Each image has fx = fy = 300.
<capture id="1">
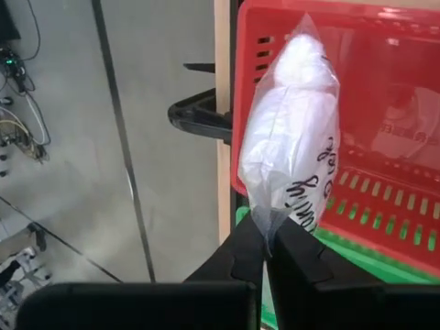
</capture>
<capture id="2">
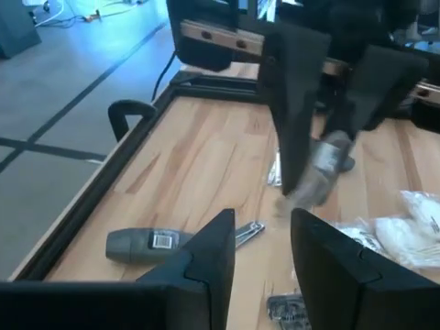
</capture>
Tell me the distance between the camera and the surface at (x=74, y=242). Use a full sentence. Measured from the camera, the surface at (x=74, y=242) is 1.4 feet away.
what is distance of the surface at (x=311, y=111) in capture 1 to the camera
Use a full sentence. The distance between the lens and the surface at (x=311, y=111) in capture 1 is 0.3 feet.
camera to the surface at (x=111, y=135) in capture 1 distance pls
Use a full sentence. The surface at (x=111, y=135) in capture 1 lies at roughly 6.8 feet from the camera.
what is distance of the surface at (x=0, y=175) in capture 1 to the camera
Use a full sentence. The z-distance from the camera to the surface at (x=0, y=175) in capture 1 is 13.2 feet.
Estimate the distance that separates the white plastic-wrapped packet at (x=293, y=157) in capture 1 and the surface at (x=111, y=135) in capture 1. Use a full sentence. As the crow flies, the white plastic-wrapped packet at (x=293, y=157) in capture 1 to the surface at (x=111, y=135) in capture 1 is 7.0 feet.
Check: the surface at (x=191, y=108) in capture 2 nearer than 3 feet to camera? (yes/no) Yes.
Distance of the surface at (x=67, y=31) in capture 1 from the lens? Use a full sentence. The camera sees the surface at (x=67, y=31) in capture 1 at a depth of 6.1 feet.
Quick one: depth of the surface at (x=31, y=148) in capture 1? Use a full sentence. From where the picture was taken, the surface at (x=31, y=148) in capture 1 is about 9.9 feet away.
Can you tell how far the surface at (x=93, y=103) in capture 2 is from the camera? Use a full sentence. The estimated depth of the surface at (x=93, y=103) in capture 2 from the camera is 7.7 feet.
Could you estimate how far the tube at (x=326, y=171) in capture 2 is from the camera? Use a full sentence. In camera coordinates, the tube at (x=326, y=171) in capture 2 has a depth of 0.4 feet.
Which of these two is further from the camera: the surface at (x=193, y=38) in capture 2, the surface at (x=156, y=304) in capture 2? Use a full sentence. For the surface at (x=193, y=38) in capture 2 versus the surface at (x=156, y=304) in capture 2, the deeper object is the surface at (x=193, y=38) in capture 2.
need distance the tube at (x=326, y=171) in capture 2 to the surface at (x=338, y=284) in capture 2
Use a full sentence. Going straight from the tube at (x=326, y=171) in capture 2 to the surface at (x=338, y=284) in capture 2 covers 0.2 feet.
